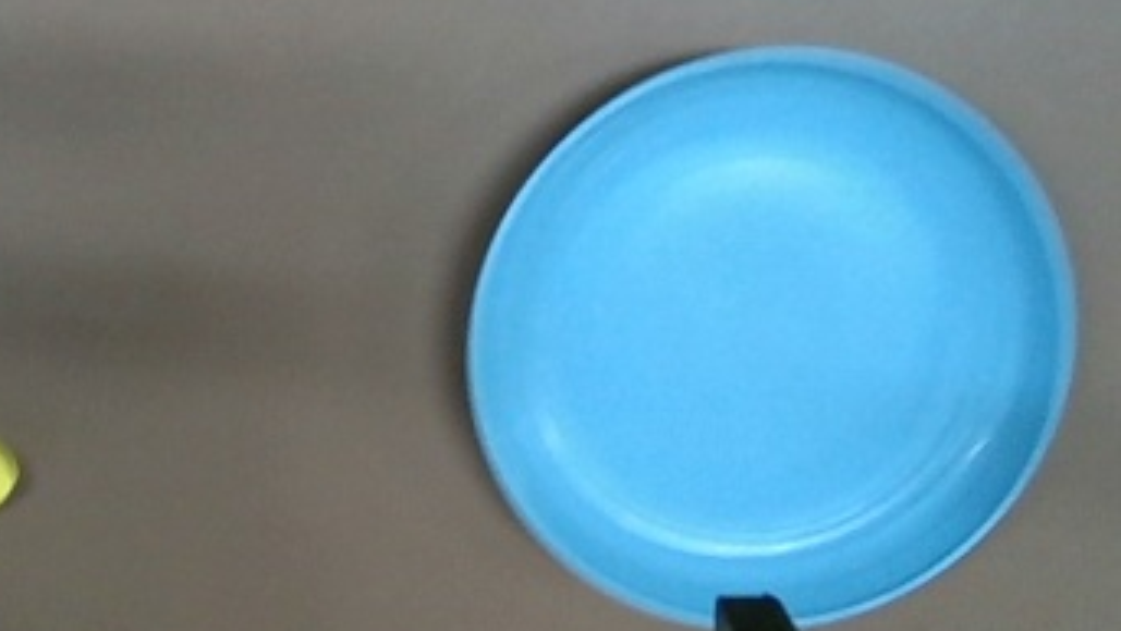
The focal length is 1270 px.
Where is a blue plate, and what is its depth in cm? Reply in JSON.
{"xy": [772, 344], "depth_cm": 43.4}
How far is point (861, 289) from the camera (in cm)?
43.1
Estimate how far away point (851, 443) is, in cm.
43.9
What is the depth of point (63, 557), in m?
0.454
